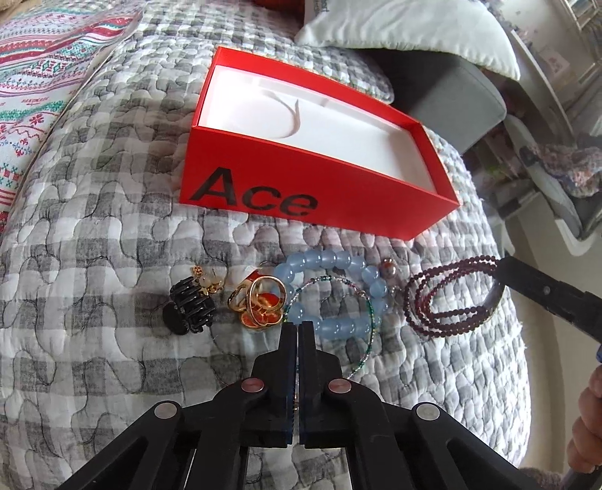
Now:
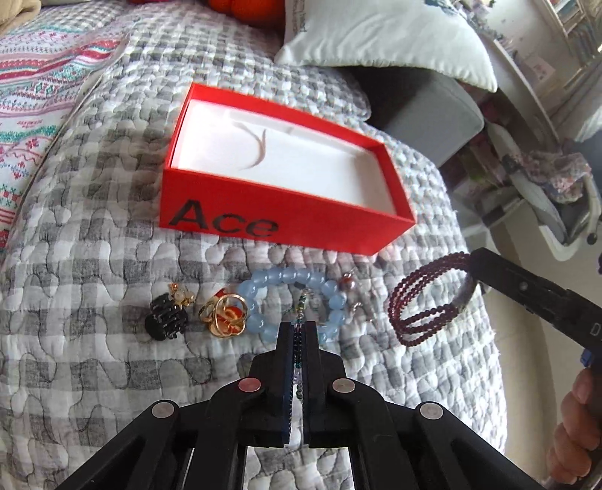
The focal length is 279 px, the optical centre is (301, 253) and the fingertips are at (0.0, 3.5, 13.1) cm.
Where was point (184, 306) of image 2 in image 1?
[210, 294]
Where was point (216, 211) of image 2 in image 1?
[249, 183]
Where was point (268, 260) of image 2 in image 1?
[303, 241]
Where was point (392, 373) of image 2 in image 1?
[433, 367]
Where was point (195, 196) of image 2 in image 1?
[226, 163]
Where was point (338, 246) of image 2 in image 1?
[375, 229]
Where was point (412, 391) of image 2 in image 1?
[451, 386]
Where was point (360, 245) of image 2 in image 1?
[398, 228]
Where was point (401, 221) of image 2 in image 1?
[444, 201]
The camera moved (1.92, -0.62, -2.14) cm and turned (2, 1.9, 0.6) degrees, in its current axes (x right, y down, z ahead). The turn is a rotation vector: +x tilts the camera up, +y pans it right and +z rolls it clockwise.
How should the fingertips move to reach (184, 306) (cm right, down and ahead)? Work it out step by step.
In image 1: (210, 294)
Lens distortion: too large to triangulate
Depth ~ 15.1 cm
Right of the camera ~ -6.9 cm
Down from the camera ~ 3.1 cm
From the fingertips = (right, down, depth) - fingertips = (-6.9, 3.1, 15.1) - (0.0, 3.5, 13.1) = (-6.9, -0.4, 2.0) cm
Is that point where the fingertips would close? no
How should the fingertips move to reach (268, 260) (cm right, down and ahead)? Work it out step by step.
In image 1: (303, 241)
Lens distortion: small
With the camera's turn undone = (303, 241) rotated by (-2, -1.9, -0.6) degrees = (294, 251)
Parallax in x = 294 - 268 = 26 px
Pixels from centre = 294 - 301 = -7 px
Depth = (focal length * move right - pixels from centre * move ahead) / parallax = (279 * 1.92 - (-7) * (-2.14)) / 26 = (535.68 - 14.98) / 26 = 520.7 / 26 = 20.0 cm
Right of the camera = (x - centre x) * depth / focal length = (268 - 301) * 20.0 / 279 = -2.4 cm
Down from the camera = (y - centre y) * depth / focal length = (260 - 253) * 20.0 / 279 = 0.5 cm
From the fingertips = (right, down, depth) - fingertips = (-2.4, 0.5, 20.0) - (0.0, 3.5, 13.1) = (-2.4, -3.0, 6.9) cm
Is that point where the fingertips would close? no
